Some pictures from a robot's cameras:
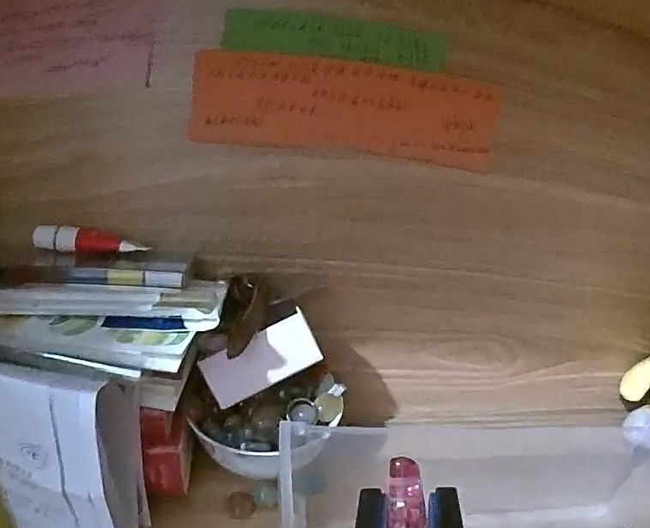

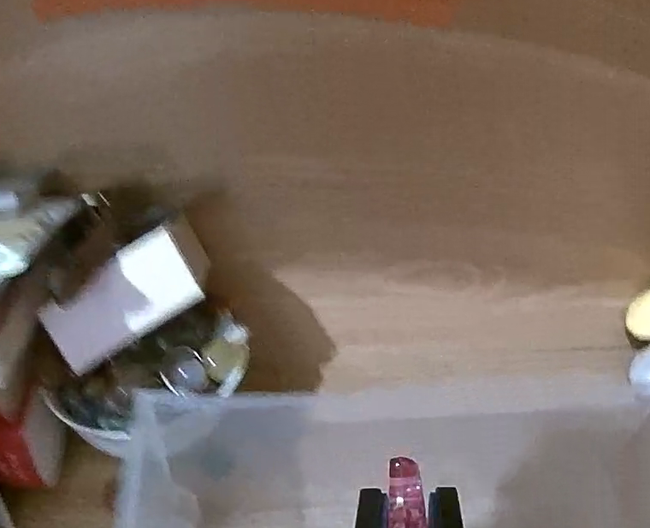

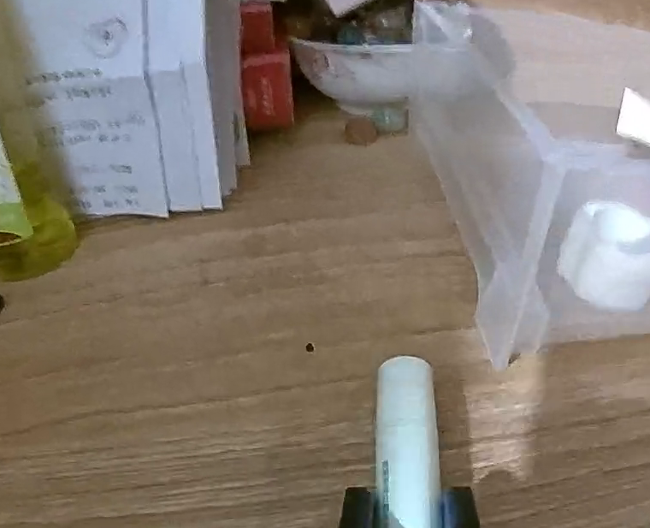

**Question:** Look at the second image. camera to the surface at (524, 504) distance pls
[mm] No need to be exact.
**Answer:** about 243 mm

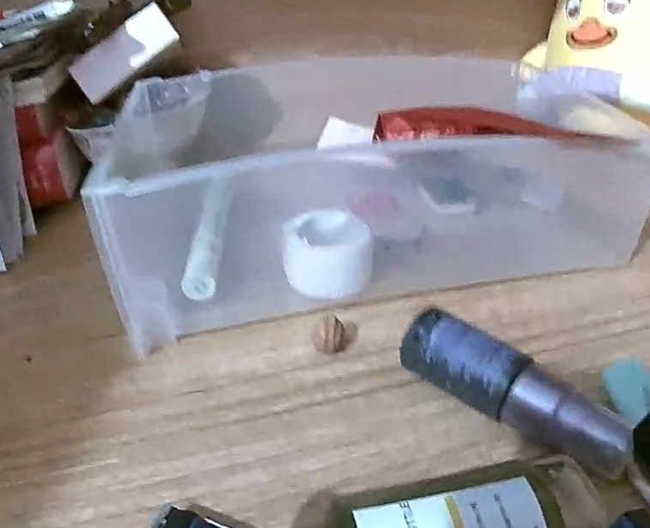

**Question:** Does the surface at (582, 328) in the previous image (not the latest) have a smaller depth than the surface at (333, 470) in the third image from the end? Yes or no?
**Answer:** yes

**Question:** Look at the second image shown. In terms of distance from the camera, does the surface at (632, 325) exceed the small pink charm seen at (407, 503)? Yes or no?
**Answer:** yes

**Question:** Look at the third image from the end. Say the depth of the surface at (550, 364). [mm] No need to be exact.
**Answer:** about 367 mm

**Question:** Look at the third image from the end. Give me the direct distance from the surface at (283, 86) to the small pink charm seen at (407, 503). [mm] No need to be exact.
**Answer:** about 209 mm

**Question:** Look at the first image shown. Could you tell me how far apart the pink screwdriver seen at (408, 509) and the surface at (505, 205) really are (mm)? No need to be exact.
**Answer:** about 303 mm

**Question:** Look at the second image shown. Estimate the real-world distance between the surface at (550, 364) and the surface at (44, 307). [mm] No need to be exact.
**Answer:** about 339 mm

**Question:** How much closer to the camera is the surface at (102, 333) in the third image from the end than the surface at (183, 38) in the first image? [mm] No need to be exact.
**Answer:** 96 mm

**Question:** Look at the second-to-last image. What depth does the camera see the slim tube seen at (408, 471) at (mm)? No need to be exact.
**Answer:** about 113 mm

